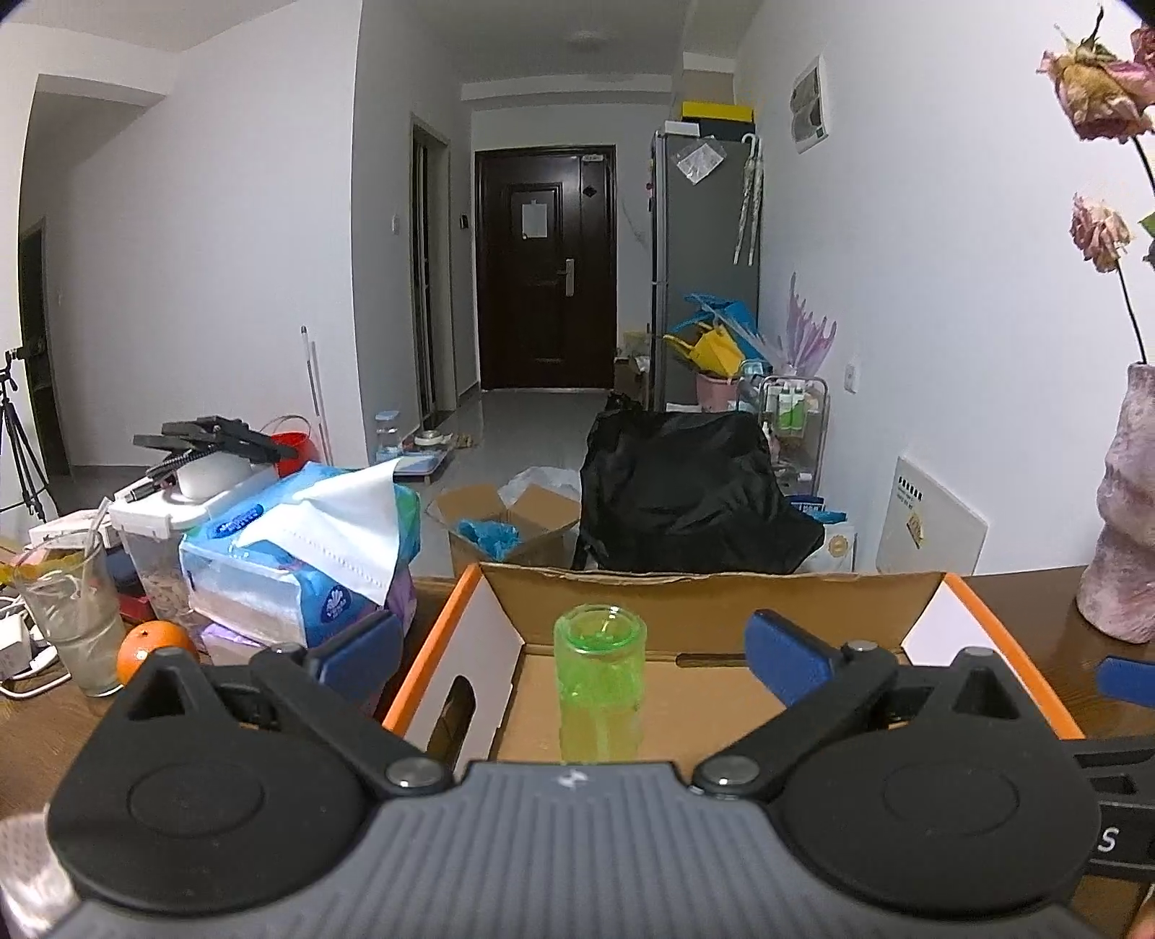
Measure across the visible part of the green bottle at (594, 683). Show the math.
Actual size ≈ 3.1 cm
Edges: (556, 683), (644, 683)
Apparent size = 644 − 556 = 88 px
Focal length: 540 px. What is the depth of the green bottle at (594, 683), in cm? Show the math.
Depth = focal length × actual size ÷ apparent size = 540 × 3.1 ÷ 88 = 19.0 cm
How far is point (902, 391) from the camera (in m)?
1.21
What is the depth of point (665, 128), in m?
2.29
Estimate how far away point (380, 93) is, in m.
2.14
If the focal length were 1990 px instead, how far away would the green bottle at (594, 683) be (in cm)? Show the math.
Depth = focal length × actual size ÷ apparent size = 1990 × 3.1 ÷ 88 = 70.1 cm
